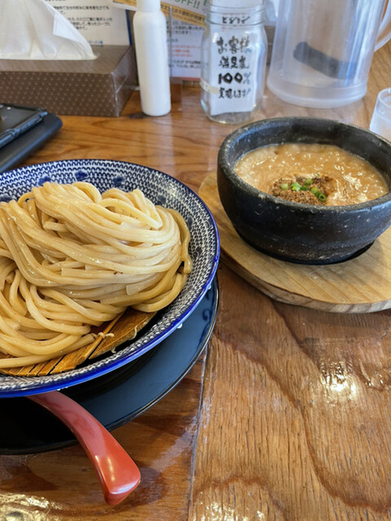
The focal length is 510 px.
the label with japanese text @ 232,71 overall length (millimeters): 101
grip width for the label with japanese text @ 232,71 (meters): 0.056
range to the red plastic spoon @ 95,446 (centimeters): 29.2
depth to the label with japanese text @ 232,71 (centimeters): 60.4
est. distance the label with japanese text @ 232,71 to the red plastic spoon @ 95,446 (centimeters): 46.5
